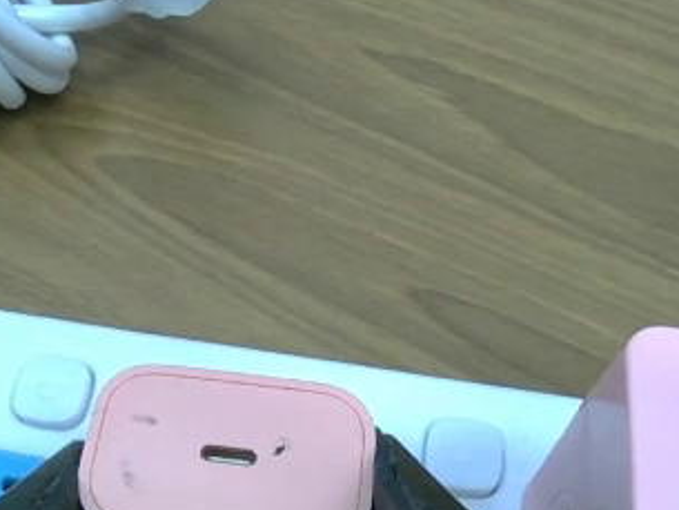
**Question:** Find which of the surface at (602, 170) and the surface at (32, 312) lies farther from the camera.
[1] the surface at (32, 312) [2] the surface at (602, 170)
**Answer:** 2

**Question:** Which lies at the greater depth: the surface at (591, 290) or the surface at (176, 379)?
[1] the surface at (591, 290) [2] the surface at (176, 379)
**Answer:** 1

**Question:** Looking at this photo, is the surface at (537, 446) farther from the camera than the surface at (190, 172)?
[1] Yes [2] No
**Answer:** 2

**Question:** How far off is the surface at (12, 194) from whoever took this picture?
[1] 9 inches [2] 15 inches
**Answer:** 1

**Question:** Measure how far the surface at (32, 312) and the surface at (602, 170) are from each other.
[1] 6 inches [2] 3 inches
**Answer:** 1

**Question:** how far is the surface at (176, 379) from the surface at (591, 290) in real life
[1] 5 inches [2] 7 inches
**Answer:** 1

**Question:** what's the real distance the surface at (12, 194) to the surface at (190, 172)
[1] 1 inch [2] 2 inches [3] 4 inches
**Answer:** 2

